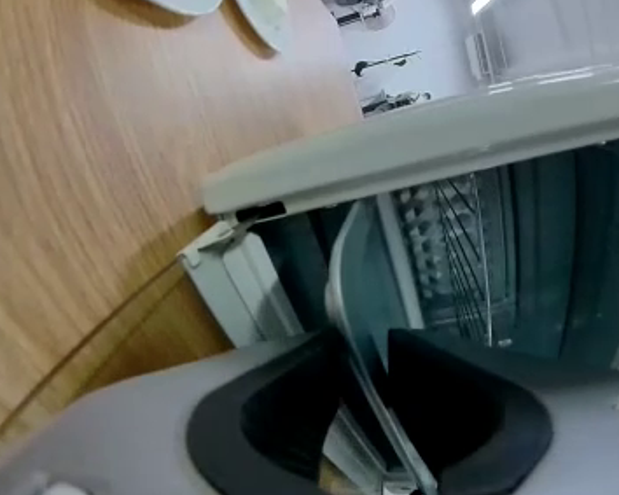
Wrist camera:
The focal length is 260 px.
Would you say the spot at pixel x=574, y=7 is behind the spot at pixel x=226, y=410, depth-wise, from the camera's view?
yes
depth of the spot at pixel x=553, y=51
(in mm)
1929 mm
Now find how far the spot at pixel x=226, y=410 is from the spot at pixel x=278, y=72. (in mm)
308 mm
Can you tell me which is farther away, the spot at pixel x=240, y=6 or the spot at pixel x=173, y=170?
the spot at pixel x=240, y=6
